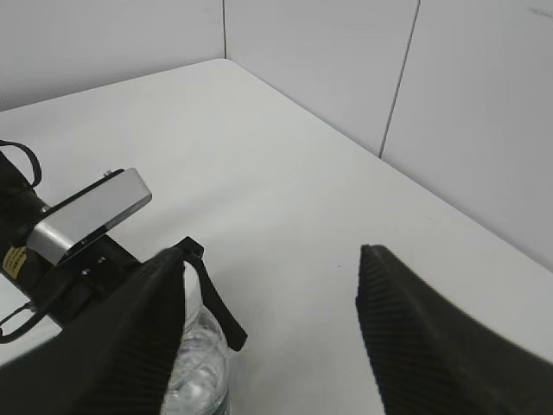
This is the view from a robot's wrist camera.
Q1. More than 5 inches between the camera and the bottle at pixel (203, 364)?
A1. Yes

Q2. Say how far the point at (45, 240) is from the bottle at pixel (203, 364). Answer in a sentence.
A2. The point at (45, 240) and the bottle at pixel (203, 364) are 4.2 inches apart.

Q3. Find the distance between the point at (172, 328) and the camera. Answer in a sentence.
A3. The z-distance from the camera to the point at (172, 328) is 4.2 inches.

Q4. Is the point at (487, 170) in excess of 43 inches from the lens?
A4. No

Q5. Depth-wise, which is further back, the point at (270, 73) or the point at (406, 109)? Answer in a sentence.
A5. Of the point at (270, 73) and the point at (406, 109), the more remote from the camera is the point at (270, 73).

